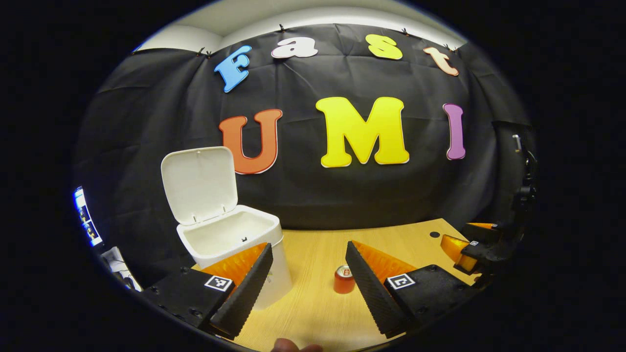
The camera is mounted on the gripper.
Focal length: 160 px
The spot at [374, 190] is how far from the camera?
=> Relative to the camera, the spot at [374, 190] sits at a depth of 54.3 centimeters.
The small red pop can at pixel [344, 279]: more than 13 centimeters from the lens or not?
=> Yes
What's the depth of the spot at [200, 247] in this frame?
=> In this image, the depth of the spot at [200, 247] is roughly 27.4 centimeters.
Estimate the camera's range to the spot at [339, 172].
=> Measured from the camera, the spot at [339, 172] is 55.1 centimeters away.
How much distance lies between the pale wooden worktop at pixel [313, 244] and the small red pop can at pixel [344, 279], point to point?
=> The real-world distance between the pale wooden worktop at pixel [313, 244] and the small red pop can at pixel [344, 279] is approximately 29.7 centimeters.
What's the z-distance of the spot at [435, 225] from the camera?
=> The spot at [435, 225] lies at roughly 52.9 centimeters from the camera.
